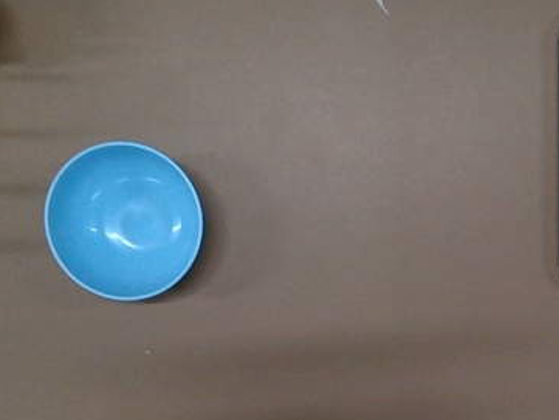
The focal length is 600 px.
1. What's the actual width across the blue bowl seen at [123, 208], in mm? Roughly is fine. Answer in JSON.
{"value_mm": 134}
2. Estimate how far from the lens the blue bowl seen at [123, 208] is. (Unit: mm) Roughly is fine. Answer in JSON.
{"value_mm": 545}
